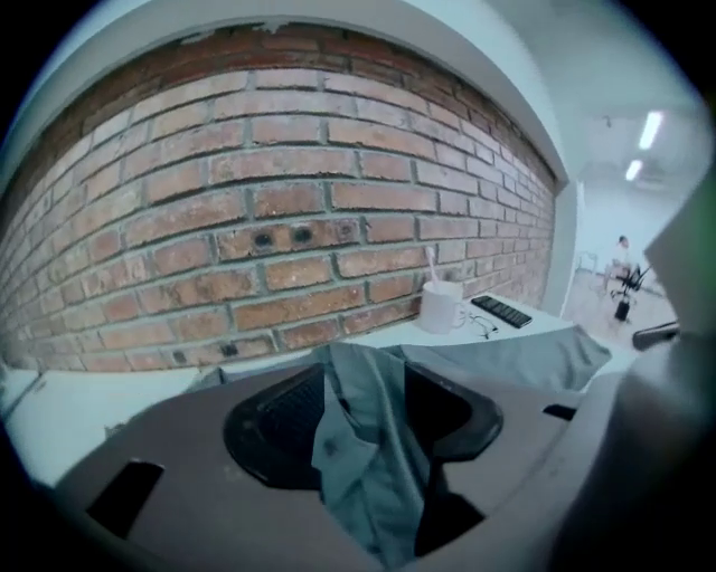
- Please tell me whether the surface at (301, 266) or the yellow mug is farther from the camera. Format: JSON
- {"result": null}
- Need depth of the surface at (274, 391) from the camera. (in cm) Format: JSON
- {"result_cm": 5.8}
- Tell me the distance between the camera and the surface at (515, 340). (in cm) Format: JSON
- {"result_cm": 26.1}
